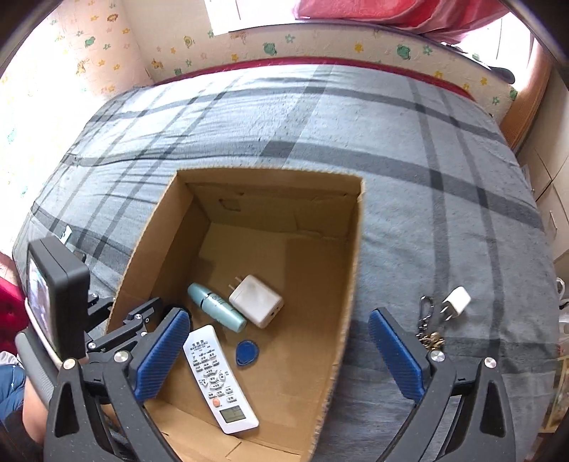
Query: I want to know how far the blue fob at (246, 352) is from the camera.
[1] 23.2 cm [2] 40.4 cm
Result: 1
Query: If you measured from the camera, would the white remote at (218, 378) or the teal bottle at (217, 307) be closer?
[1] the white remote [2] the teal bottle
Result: 1
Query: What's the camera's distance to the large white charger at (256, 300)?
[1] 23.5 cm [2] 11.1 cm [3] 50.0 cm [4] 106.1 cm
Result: 1
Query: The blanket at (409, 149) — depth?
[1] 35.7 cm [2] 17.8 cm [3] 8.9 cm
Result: 1
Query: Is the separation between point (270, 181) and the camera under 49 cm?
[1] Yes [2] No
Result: 1
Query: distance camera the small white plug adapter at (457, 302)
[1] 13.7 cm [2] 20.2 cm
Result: 2
